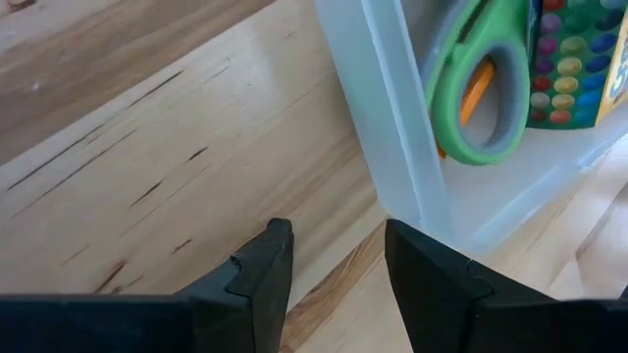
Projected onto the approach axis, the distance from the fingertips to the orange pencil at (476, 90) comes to 1.3 in.
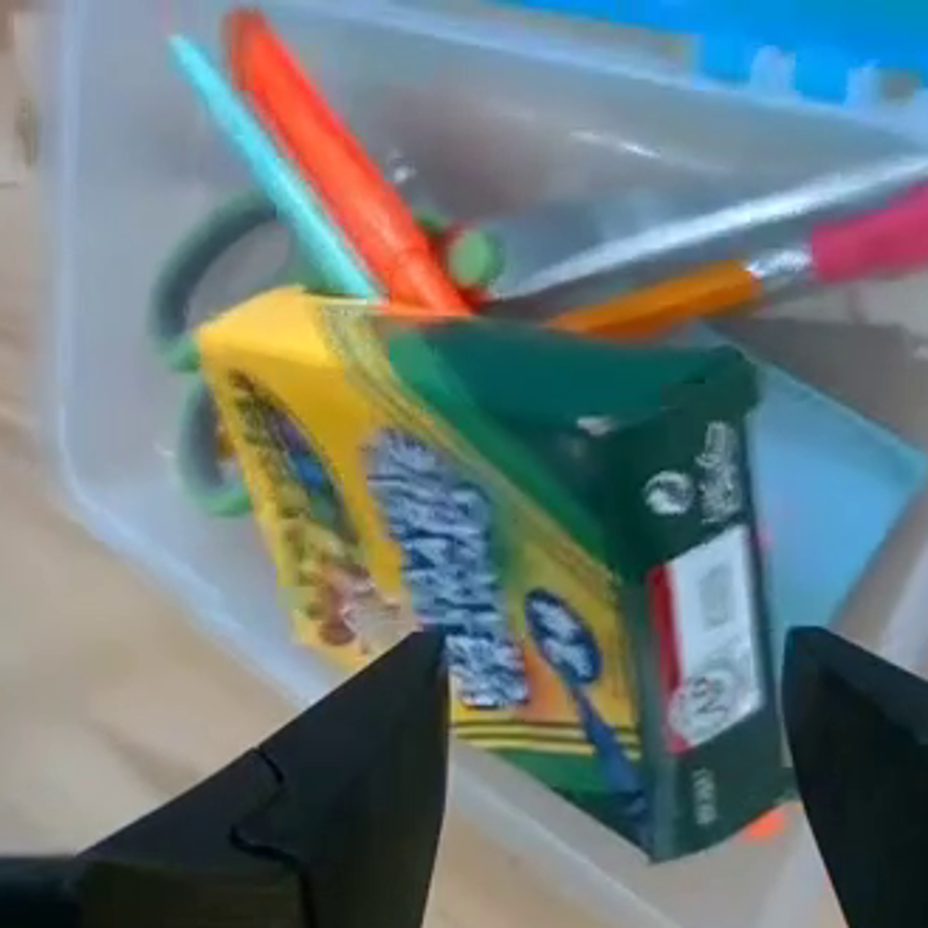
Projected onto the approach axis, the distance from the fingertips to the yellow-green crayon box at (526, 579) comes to 0.6 in.
